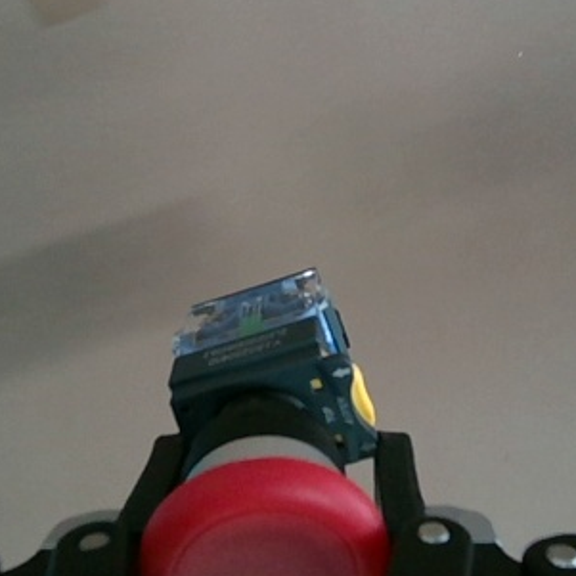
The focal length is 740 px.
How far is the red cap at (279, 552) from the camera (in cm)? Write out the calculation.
True size ≈ 3.8 cm
Opposite edges: (142, 552), (387, 552)
Apparent size = 387 − 142 = 245 px
Depth = focal length × true size / apparent size = 740 × 3.8 / 245 = 11.5 cm
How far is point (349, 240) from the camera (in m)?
0.303
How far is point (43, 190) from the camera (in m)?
0.271
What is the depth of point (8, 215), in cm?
27.1
